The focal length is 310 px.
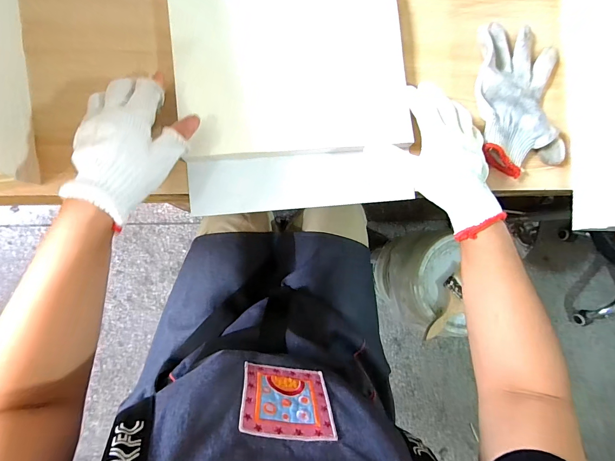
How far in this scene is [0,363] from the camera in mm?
254

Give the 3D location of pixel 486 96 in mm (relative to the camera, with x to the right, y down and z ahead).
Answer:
(226, -169, 396)

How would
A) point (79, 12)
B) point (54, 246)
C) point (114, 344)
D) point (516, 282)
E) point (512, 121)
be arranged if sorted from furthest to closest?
point (114, 344) > point (512, 121) > point (79, 12) > point (516, 282) > point (54, 246)

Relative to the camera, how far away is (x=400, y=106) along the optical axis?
0.374 m

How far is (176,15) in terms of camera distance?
1.117 feet

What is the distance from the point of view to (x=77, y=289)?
27.0cm

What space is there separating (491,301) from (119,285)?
115.0 centimetres

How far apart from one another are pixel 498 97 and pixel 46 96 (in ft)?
1.720

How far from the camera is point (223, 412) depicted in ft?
0.838

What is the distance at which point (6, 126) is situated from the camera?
0.967ft

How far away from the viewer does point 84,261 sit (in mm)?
269

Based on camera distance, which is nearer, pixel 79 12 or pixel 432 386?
pixel 79 12

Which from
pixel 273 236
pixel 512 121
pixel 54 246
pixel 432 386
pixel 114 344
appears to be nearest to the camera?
pixel 54 246

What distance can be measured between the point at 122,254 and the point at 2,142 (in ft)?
2.977

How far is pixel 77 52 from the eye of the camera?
34.3 centimetres

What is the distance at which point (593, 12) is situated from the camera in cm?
58.7

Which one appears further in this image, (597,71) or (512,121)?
(597,71)

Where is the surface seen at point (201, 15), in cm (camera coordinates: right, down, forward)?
(-11.5, -23.4, 34.1)

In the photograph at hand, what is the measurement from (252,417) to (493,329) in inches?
9.78

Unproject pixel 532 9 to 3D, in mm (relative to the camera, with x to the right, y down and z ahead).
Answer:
(299, -294, 418)

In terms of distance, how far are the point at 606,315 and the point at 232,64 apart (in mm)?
1573

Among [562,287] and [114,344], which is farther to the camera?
[562,287]

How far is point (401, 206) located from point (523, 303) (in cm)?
93.2
